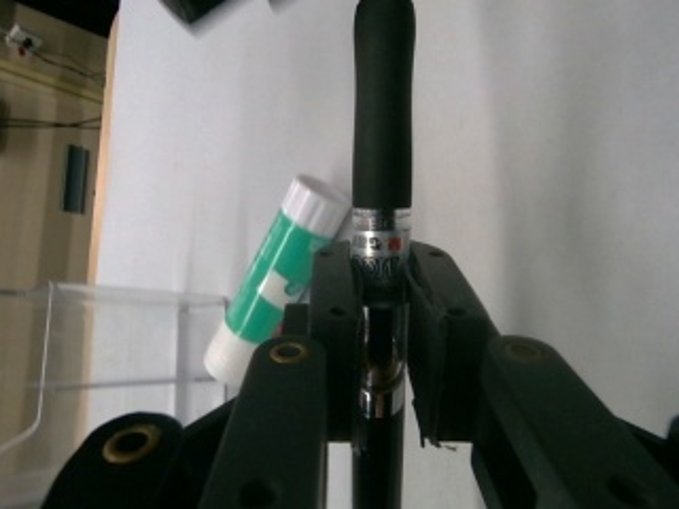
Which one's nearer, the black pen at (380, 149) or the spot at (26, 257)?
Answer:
the black pen at (380, 149)
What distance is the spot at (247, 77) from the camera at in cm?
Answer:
approximately 26.7 cm
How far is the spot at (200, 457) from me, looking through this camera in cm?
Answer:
approximately 6.3 cm
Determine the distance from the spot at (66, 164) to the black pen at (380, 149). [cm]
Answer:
approximately 160.9 cm
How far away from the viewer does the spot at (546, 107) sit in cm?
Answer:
approximately 14.0 cm
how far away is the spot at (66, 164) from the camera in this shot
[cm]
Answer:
approximately 141.3 cm
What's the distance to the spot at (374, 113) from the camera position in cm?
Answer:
approximately 7.7 cm
